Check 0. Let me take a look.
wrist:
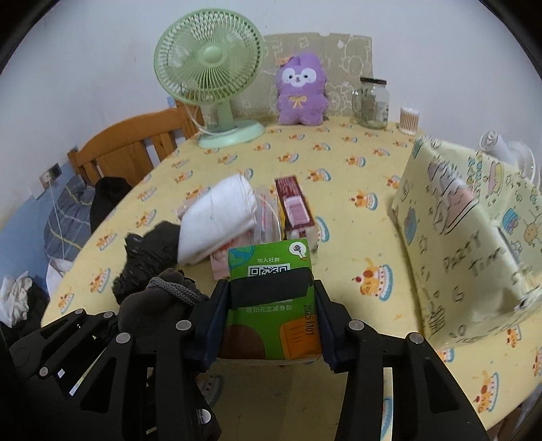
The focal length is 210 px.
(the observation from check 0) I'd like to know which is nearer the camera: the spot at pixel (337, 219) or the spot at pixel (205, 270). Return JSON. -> {"estimate": "spot at pixel (205, 270)"}
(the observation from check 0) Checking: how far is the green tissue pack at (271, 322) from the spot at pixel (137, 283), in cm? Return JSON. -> {"estimate_cm": 13}
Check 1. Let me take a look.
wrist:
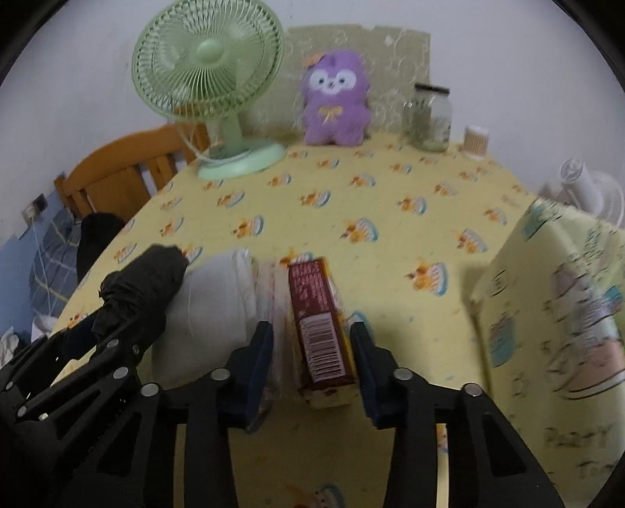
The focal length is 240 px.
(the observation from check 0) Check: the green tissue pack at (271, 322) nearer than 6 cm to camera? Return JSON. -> {"estimate": false}
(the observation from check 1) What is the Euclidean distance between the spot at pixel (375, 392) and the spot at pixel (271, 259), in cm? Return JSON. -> {"estimate_cm": 16}
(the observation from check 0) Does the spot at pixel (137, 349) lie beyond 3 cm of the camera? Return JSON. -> {"estimate": true}
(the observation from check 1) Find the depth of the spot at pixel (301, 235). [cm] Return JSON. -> {"estimate_cm": 23}
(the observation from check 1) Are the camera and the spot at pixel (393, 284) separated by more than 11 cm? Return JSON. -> {"estimate": true}
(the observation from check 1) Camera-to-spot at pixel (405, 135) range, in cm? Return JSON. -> {"estimate_cm": 46}
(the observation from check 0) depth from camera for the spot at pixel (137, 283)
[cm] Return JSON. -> {"estimate_cm": 15}
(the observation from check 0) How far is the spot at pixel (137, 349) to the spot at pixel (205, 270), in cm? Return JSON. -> {"estimate_cm": 13}
